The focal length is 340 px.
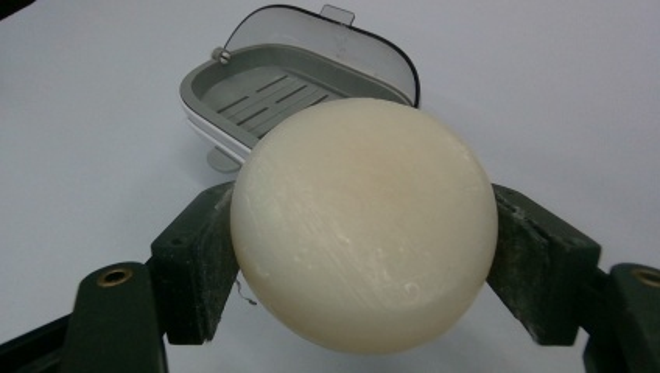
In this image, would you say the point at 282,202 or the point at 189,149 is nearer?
the point at 282,202

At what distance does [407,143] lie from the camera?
8.2 centimetres

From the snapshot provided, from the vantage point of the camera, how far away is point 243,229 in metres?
0.08

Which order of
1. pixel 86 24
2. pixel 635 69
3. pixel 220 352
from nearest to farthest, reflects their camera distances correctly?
1. pixel 220 352
2. pixel 635 69
3. pixel 86 24

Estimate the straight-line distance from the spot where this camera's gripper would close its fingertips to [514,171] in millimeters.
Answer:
116

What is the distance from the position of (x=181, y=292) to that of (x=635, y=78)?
10.41 inches

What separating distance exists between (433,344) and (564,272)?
0.09 meters

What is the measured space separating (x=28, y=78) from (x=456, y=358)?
0.41 metres

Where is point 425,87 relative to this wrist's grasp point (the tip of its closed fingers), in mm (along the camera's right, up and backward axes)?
(55, 72, -112)

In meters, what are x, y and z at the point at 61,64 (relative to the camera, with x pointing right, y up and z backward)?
(-0.252, 0.115, -0.316)

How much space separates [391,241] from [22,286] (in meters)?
0.23

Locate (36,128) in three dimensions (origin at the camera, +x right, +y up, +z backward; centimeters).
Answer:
(-23.6, 4.7, -27.0)

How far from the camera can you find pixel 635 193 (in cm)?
16.4

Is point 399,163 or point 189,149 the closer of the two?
point 399,163

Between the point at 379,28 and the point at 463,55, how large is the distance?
0.07m

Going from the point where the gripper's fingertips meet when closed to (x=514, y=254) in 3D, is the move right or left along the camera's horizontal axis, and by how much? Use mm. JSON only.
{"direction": "right", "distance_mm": 34}

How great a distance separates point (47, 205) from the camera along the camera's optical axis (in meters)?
0.22

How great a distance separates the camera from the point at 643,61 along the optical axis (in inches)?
8.13

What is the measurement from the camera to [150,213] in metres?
0.21

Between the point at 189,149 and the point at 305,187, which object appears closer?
the point at 305,187

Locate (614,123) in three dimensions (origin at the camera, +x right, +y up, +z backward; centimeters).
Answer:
(15.8, 3.5, -18.7)

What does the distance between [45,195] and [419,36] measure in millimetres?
286

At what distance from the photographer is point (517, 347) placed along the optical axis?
0.14m

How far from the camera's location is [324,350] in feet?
0.49

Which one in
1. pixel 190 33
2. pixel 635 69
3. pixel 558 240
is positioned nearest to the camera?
pixel 558 240

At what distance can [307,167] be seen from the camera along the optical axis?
7.9 centimetres

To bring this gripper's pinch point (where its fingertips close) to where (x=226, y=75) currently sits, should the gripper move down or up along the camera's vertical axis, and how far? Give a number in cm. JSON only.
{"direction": "up", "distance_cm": 7.2}
